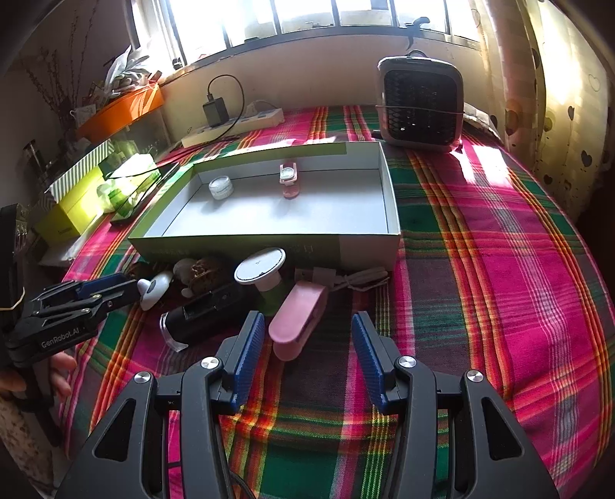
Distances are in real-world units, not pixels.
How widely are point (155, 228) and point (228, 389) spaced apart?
220 mm

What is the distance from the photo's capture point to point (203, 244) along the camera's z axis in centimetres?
16.7

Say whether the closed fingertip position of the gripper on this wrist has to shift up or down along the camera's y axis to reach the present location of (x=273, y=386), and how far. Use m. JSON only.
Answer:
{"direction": "down", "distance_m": 0.037}

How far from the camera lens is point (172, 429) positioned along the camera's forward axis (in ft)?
0.336

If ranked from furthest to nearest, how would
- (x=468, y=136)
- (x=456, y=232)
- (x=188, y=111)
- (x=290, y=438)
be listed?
(x=188, y=111), (x=468, y=136), (x=456, y=232), (x=290, y=438)

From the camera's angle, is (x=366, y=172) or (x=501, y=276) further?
(x=366, y=172)

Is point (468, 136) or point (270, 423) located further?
point (468, 136)

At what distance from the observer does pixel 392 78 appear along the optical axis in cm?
21.3

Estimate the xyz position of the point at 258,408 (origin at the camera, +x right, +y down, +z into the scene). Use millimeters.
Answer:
(-27, 85, 112)

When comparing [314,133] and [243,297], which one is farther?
[314,133]

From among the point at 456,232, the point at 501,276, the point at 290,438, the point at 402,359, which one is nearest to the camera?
the point at 402,359

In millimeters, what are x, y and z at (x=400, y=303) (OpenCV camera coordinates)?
(61, 29, 142)

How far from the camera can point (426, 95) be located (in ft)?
0.685

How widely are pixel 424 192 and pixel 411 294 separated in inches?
4.86

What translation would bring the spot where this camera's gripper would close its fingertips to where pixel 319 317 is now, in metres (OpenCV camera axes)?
(0.008, 0.000, 0.012)

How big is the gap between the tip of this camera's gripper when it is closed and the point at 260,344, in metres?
0.033

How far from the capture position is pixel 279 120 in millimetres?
447

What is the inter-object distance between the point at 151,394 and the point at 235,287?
0.311 ft

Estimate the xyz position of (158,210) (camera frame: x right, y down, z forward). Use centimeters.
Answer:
(-16.5, -5.3, 22.4)

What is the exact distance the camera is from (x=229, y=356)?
81 mm

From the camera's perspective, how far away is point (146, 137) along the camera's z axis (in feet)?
1.564

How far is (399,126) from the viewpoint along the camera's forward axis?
0.255 metres

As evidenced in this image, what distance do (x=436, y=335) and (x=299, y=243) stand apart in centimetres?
10.3

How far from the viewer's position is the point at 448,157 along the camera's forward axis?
0.258 meters

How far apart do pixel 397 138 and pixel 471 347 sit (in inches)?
10.50

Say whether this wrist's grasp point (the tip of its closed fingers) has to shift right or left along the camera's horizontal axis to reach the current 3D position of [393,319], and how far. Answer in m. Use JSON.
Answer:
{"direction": "right", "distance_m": 0.053}

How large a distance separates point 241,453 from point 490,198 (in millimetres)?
308
